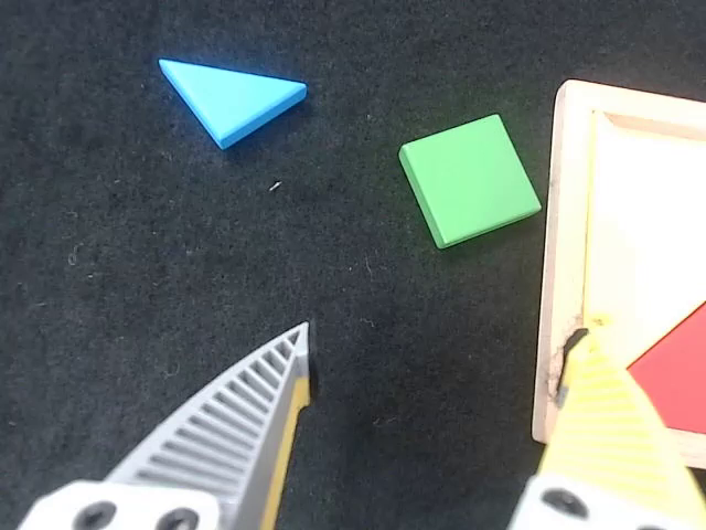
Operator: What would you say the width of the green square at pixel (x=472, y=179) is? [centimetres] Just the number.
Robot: 3.6
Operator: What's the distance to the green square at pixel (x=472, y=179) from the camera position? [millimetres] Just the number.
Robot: 161
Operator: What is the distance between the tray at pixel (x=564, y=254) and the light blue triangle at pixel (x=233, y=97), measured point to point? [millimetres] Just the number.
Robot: 118
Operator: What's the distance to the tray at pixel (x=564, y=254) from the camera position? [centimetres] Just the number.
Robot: 16.1
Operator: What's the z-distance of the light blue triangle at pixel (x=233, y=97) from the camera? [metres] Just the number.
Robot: 0.162
